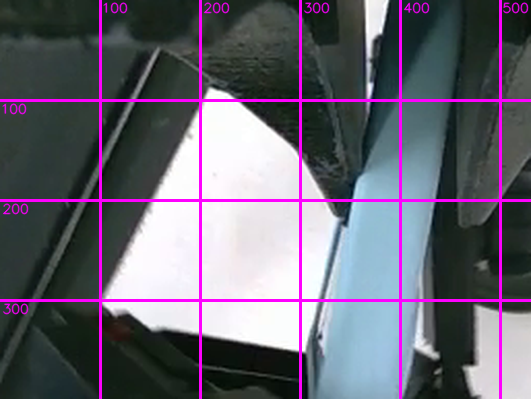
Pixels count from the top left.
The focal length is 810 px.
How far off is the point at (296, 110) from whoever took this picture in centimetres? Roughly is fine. ~10cm
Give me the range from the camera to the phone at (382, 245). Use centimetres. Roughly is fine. ~13cm
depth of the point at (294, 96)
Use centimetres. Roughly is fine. ~9cm
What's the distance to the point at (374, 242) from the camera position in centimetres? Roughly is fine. ~13cm
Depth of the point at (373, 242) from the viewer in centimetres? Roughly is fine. ~13cm
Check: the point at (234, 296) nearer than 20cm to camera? no
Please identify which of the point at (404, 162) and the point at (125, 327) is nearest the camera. the point at (404, 162)
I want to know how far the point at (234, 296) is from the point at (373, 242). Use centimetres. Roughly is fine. ~29cm
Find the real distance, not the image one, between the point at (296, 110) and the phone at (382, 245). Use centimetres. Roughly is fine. ~4cm
